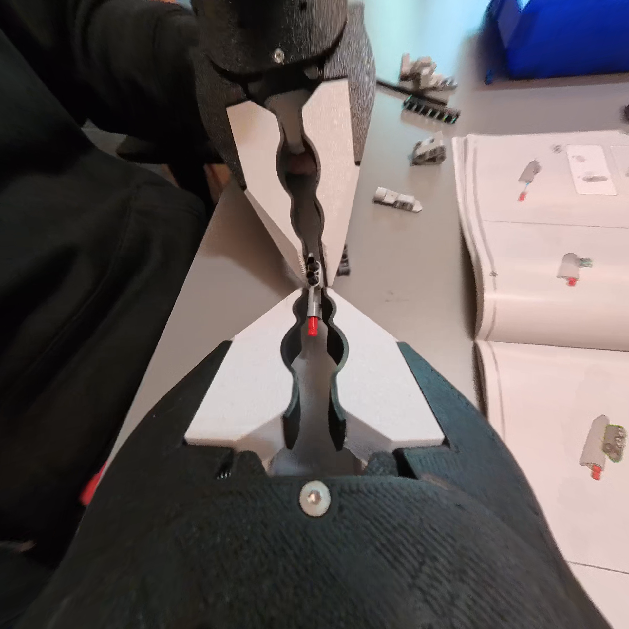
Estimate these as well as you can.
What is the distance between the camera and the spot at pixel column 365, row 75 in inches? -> 5.1 inches
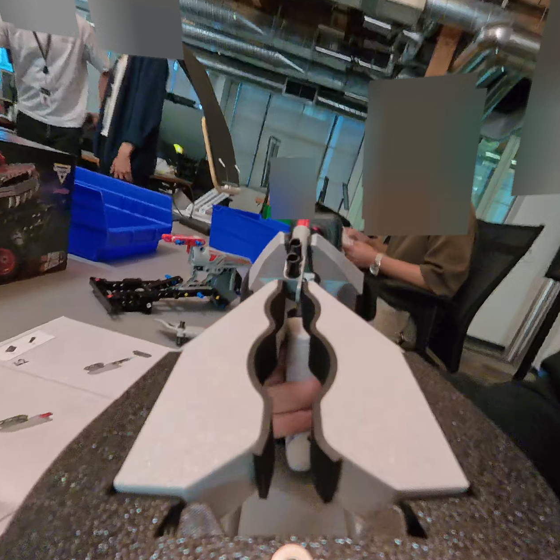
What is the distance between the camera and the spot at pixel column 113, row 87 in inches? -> 80.7 inches
